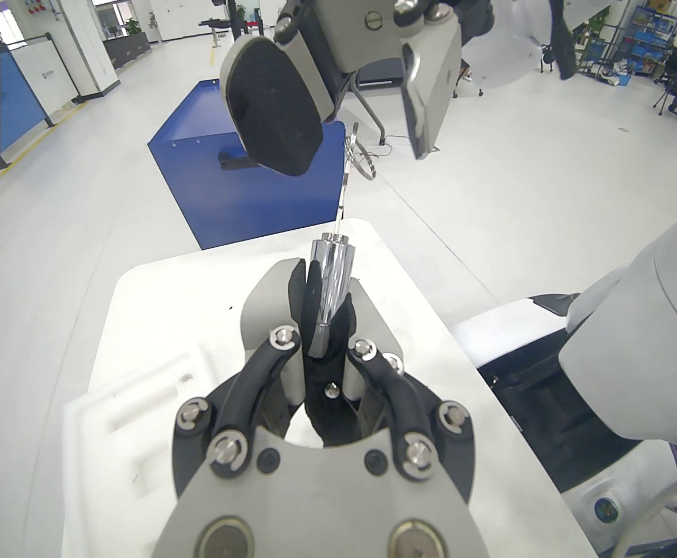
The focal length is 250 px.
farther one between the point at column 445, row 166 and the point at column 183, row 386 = point at column 445, row 166
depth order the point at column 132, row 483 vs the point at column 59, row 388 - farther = point at column 59, row 388
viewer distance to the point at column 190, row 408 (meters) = 0.072
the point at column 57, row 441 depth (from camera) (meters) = 0.852
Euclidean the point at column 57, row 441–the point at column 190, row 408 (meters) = 1.365
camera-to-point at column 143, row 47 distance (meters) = 4.829
